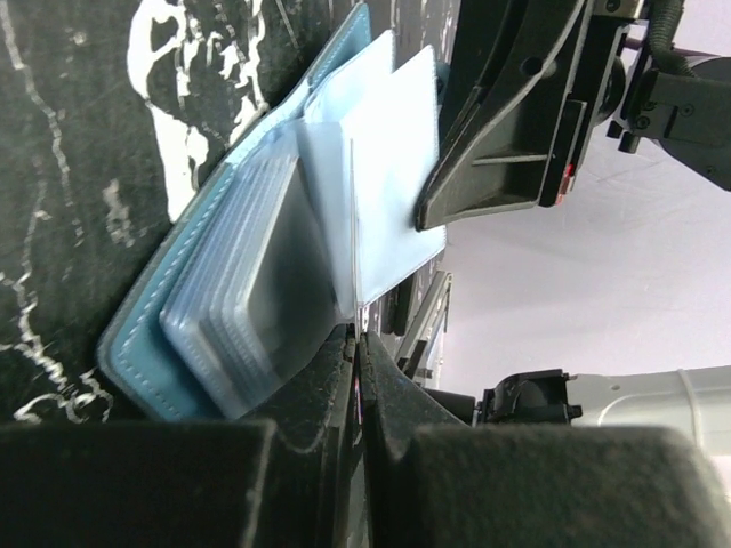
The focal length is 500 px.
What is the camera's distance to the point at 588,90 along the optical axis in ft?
0.75

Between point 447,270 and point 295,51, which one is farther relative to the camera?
point 447,270

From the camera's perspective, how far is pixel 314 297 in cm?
15.1

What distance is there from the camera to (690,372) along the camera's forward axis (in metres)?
0.38

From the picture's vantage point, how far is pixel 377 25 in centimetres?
23.8

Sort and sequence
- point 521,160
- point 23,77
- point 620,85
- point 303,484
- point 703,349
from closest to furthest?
point 303,484 < point 23,77 < point 521,160 < point 620,85 < point 703,349

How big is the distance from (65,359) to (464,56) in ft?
0.64

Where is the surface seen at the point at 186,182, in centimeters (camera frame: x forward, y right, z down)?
(11.2, -4.1, -2.1)

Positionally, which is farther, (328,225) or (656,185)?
(656,185)

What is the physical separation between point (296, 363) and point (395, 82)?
9.4 cm

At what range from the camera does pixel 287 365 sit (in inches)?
5.22

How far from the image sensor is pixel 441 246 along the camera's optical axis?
21.5 cm

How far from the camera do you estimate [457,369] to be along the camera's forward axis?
2.454 feet

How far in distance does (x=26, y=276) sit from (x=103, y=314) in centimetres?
1.8

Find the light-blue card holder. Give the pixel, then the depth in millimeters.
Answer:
[145,343], 97 millimeters

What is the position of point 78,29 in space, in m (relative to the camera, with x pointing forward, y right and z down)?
(0.079, -0.047, -0.040)

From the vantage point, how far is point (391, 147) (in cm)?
16.8

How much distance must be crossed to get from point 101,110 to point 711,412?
0.41 meters
